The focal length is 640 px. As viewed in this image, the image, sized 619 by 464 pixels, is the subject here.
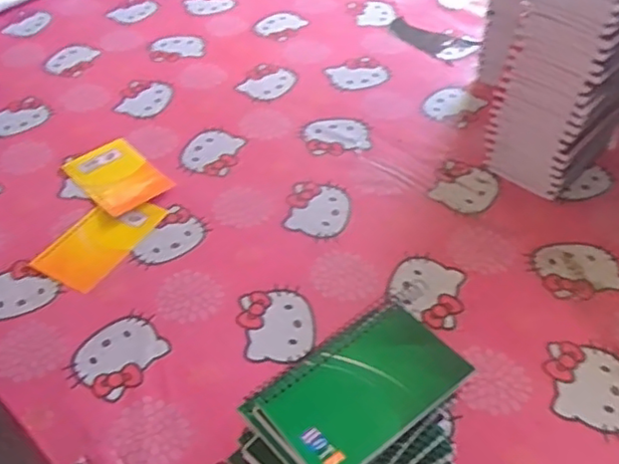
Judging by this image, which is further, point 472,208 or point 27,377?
point 472,208

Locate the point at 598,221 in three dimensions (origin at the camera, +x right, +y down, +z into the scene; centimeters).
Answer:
(30.6, -1.1, 68.0)

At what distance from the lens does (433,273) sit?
2.077ft

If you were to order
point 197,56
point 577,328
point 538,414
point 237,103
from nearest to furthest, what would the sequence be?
point 538,414, point 577,328, point 237,103, point 197,56

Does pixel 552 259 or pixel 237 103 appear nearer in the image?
pixel 552 259

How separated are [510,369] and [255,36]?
653mm

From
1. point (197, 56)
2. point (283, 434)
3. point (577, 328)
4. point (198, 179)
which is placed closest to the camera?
point (283, 434)

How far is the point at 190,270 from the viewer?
0.653 metres

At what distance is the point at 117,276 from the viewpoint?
65.3 cm

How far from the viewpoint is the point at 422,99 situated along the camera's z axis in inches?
33.25

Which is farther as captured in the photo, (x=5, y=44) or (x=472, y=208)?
(x=5, y=44)

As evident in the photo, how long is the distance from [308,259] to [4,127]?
1.543ft

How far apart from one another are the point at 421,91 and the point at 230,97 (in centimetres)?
25.7

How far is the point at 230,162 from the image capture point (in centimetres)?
77.7

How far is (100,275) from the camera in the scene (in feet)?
2.154

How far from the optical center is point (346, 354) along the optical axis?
456 mm

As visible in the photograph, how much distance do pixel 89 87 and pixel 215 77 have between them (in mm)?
176

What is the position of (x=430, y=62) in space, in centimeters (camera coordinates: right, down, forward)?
(17.0, -23.8, 90.1)

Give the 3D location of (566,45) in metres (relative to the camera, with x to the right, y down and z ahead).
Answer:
(0.241, -0.175, 0.601)

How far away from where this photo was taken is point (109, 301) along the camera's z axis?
627mm

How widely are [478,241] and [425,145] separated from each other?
163 millimetres

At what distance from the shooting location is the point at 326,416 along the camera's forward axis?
422 millimetres

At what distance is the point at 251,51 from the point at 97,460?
2.080 ft
